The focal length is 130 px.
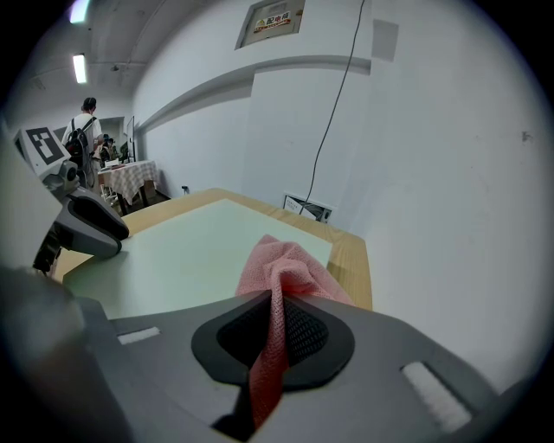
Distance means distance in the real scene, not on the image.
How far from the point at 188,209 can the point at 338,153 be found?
0.668 meters

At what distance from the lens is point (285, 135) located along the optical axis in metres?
0.641

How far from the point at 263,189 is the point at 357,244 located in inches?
26.90

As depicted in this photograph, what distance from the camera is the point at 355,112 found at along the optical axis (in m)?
0.430

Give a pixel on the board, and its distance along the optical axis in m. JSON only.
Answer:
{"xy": [190, 250], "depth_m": 0.141}

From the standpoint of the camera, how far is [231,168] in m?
0.995

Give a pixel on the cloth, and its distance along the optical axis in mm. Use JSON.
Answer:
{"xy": [286, 264], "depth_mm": 118}

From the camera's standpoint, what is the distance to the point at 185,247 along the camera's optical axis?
0.145 meters

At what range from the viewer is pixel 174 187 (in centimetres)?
163.3

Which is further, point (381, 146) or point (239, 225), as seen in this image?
point (381, 146)

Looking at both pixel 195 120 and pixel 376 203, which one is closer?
pixel 376 203

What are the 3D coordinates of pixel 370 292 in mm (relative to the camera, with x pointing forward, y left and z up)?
(185, -164, -119)

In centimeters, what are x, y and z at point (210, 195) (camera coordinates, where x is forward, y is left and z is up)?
(45.6, 24.7, 11.0)

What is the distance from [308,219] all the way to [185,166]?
165.6 cm

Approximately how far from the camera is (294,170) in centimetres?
70.2

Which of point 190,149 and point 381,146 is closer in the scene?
point 381,146

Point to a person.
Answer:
(89,131)

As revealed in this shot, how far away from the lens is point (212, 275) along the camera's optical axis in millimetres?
120

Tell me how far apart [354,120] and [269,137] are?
0.462m

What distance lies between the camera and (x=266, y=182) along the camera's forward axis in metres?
0.822
